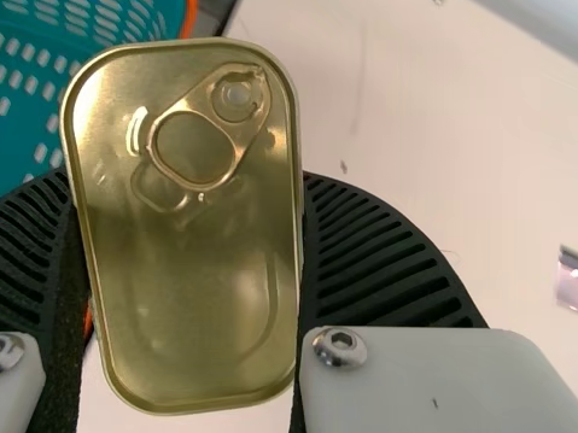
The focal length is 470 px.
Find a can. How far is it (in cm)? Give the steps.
Position in the image: (179, 134)
Edge pixels: (173, 41), (201, 410)
Span in pixels = √((201 - 173)² + (410 - 41)²) = 370 px
Physical span ≈ 8.9 cm
Depth = focal length × physical span / span in pixels = 470 × 8.9 / 370 = 11.3 cm
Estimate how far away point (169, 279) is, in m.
0.11
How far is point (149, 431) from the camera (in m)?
0.30
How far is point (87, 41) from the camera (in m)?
0.54
